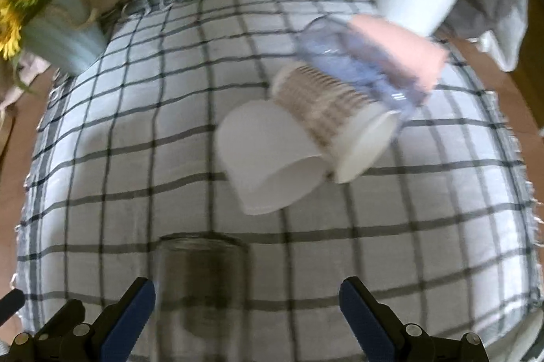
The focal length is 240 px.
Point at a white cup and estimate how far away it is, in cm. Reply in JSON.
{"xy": [274, 164], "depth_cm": 13.4}
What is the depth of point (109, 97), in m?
0.260
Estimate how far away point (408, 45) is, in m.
0.148
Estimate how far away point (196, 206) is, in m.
0.203
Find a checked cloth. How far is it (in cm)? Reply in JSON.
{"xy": [435, 227], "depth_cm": 16.6}
